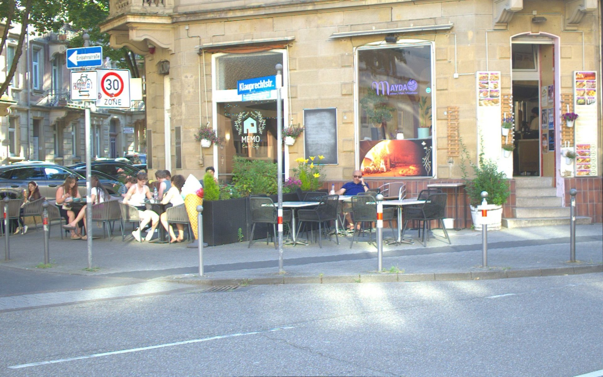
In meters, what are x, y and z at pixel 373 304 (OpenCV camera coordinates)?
(0.84, 1.34, 12.07)

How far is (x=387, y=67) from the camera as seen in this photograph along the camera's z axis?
2486 centimetres

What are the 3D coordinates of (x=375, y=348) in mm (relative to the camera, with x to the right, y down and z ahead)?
(629, 1354, 8932)

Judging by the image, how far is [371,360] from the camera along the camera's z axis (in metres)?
8.39

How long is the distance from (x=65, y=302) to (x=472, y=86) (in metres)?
10.9

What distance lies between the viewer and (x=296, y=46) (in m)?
23.2

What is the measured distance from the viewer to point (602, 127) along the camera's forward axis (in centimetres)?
2153

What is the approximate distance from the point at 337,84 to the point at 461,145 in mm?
3045

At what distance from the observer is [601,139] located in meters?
21.5

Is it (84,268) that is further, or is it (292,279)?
(84,268)

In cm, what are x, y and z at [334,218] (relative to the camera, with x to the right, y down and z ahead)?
(59, 57, 1848)

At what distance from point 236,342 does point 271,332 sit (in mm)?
875

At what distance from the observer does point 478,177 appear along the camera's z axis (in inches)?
840

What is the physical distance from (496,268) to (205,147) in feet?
35.7

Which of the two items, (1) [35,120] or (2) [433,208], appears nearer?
(2) [433,208]

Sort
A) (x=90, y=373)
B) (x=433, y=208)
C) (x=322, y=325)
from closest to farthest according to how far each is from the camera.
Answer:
(x=90, y=373), (x=322, y=325), (x=433, y=208)

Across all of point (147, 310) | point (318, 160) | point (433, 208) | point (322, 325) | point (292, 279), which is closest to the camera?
point (322, 325)

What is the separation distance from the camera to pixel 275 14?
23222 millimetres

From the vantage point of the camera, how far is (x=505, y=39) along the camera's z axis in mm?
21301

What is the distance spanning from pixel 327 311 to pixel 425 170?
10.8 meters

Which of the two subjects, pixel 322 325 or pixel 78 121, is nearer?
pixel 322 325

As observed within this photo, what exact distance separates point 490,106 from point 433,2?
7.94 ft

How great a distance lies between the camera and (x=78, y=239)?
2163 centimetres
